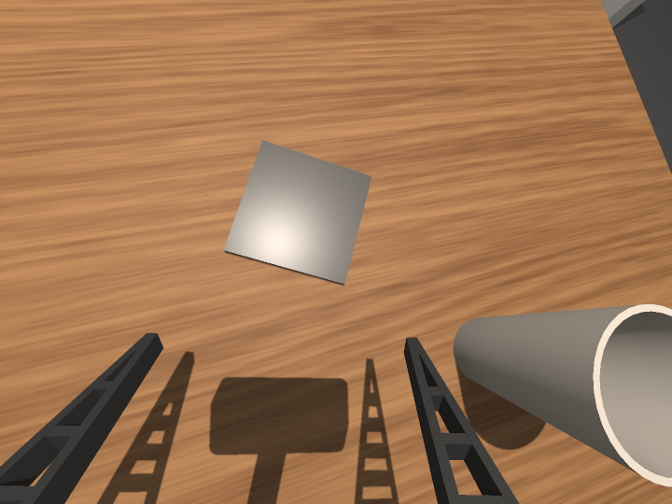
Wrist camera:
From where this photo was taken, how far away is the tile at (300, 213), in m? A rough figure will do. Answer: 0.21 m.
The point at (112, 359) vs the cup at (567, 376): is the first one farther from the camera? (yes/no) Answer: Yes.
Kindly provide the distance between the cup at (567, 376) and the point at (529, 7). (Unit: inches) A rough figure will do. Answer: 14 in.
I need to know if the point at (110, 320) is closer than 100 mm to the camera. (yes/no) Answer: No.
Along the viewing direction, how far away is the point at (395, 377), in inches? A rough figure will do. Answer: 8 in.
